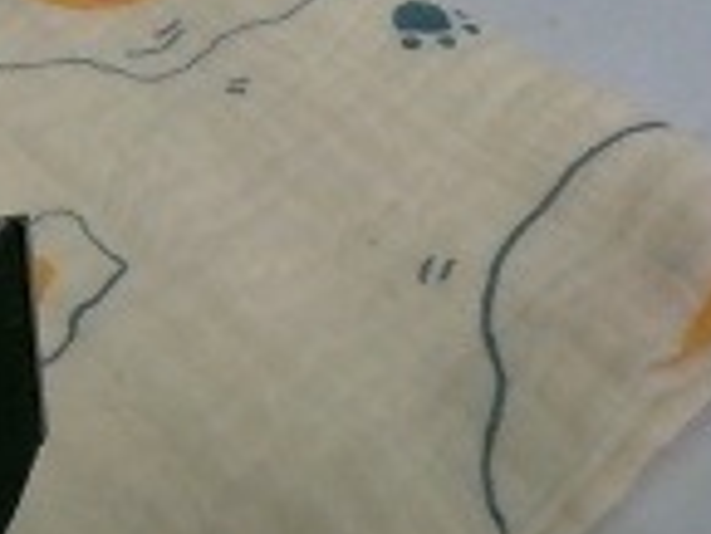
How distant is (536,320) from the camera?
0.519ft

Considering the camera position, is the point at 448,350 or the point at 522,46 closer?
the point at 448,350

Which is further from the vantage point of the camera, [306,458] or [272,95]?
[272,95]

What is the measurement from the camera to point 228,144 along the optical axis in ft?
0.592

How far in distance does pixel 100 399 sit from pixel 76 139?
52mm

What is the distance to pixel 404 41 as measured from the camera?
0.186 m

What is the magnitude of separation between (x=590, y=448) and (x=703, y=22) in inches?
3.36

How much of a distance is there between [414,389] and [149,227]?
52 millimetres

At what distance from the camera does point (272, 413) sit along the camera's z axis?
15.2 centimetres

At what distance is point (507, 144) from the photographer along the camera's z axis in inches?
6.88

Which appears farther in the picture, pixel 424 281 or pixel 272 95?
pixel 272 95

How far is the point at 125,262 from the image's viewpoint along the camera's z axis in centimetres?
16.9

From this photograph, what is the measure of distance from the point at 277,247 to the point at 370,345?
0.91 inches

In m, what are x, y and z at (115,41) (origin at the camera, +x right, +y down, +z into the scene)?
(-0.045, -0.042, 0.196)

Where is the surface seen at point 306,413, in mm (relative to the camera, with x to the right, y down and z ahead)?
(-7, 21, 152)

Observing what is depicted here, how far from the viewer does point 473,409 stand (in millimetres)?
151

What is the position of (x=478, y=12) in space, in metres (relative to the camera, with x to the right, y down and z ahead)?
(0.022, -0.047, 0.196)

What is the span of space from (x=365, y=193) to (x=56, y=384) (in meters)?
0.057

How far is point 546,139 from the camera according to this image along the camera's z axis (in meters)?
0.172

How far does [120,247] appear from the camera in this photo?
0.170m

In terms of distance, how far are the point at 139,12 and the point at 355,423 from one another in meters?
0.094
